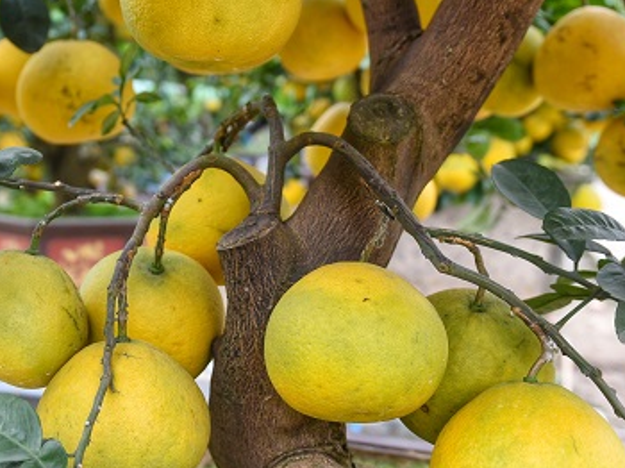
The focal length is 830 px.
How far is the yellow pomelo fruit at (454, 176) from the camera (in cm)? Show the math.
Edges: (435, 175), (479, 175)
Actual span ≈ 12.5 cm
Span in the image = 479 - 435 = 44 px
Distance = focal length * actual span / span in the image = 830 * 12.5 / 44 = 235.8 cm
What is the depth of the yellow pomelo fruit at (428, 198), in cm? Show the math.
Edges: (435, 180), (420, 220)
Actual span ≈ 7.5 cm
Span in the image = sqrt((435 - 420)^2 + (220 - 180)^2) = 43 px
Distance = focal length * actual span / span in the image = 830 * 7.5 / 43 = 144.8 cm
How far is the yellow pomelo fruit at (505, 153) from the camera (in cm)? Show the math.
Edges: (482, 168), (528, 141)
Actual span ≈ 13.0 cm
Span in the image = sqrt((528 - 482)^2 + (168 - 141)^2) = 53 px
Distance = focal length * actual span / span in the image = 830 * 13.0 / 53 = 203.6 cm
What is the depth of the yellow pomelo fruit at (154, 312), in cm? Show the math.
Edges: (82, 280), (222, 329)
Actual span ≈ 16.0 cm
Span in the image = sqrt((222 - 82)^2 + (329 - 280)^2) = 148 px
Distance = focal length * actual span / span in the image = 830 * 16.0 / 148 = 89.7 cm
